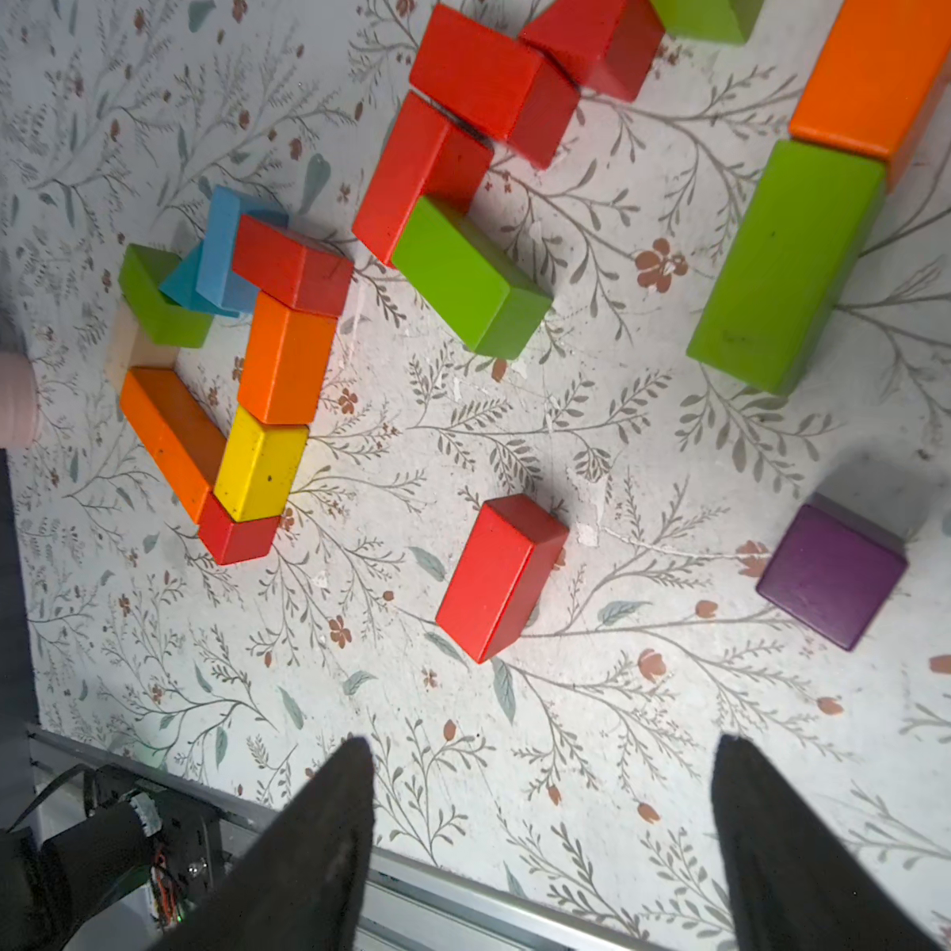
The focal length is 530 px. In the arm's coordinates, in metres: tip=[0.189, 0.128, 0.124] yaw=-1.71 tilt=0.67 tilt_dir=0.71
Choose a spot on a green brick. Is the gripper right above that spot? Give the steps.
Green brick: at (461, 272)
Spot straight below the gripper: (720, 605)
Gap right in the image ~ -0.091 m
Gap up in the image ~ 0.116 m
Image right, in the arm's axes = (cos(yaw), sin(yaw)) = (cos(-1.71), sin(-1.71)) = (-0.139, -0.990)
Image up, in the arm's axes = (-sin(yaw), cos(yaw)) = (0.990, -0.139)
Move = gap right * image right + gap up * image up = -0.091 * (-0.139, -0.990) + 0.116 * (0.990, -0.139) = (0.127, 0.074) m
Target = tip + move = (0.189, 0.128) + (0.127, 0.074) = (0.316, 0.202) m
Distance to move = sqrt(0.127**2 + 0.074**2) = 0.147 m
Lined up (within 0.02 m)? 0.147 >= 0.02, so no
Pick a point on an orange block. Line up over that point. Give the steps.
Orange block: at (895, 47)
Spot straight below the gripper: (720, 605)
Gap right in the image ~ 0.050 m
Gap up in the image ~ 0.147 m
Image right, in the arm's axes = (cos(yaw), sin(yaw)) = (cos(-1.71), sin(-1.71)) = (-0.139, -0.990)
Image up, in the arm's axes = (-sin(yaw), cos(yaw)) = (0.990, -0.139)
Move = gap right * image right + gap up * image up = 0.050 * (-0.139, -0.990) + 0.147 * (0.990, -0.139) = (0.139, -0.070) m
Target = tip + move = (0.189, 0.128) + (0.139, -0.070) = (0.328, 0.058) m
Distance to move = sqrt(0.139**2 + (-0.070)**2) = 0.156 m
Lined up to begin with (within 0.02 m)? 0.156 >= 0.02, so no
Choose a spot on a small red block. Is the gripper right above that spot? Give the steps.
Small red block: at (514, 543)
Spot straight below the gripper: (720, 605)
Gap right in the image ~ -0.070 m
Gap up in the image ~ 0.018 m
Image right, in the arm's axes = (cos(yaw), sin(yaw)) = (cos(-1.71), sin(-1.71)) = (-0.139, -0.990)
Image up, in the arm's axes = (-sin(yaw), cos(yaw)) = (0.990, -0.139)
Move = gap right * image right + gap up * image up = -0.070 * (-0.139, -0.990) + 0.018 * (0.990, -0.139) = (0.028, 0.067) m
Target = tip + move = (0.189, 0.128) + (0.028, 0.067) = (0.217, 0.195) m
Distance to move = sqrt(0.028**2 + 0.067**2) = 0.073 m
Lined up (within 0.02 m)? 0.073 >= 0.02, so no
